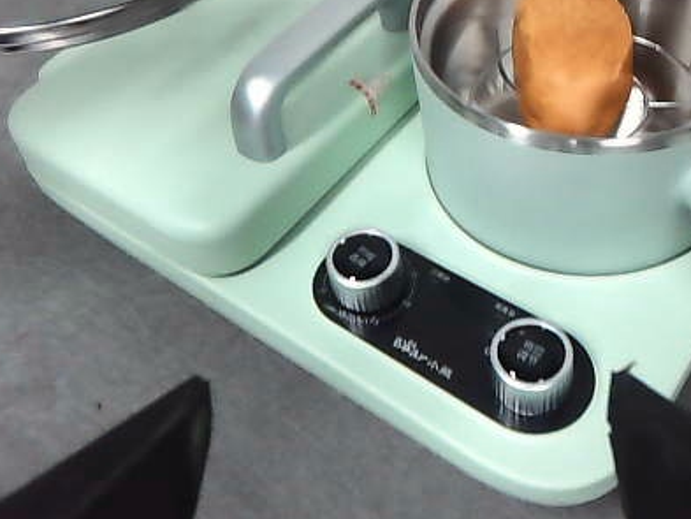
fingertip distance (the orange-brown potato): 241 millimeters
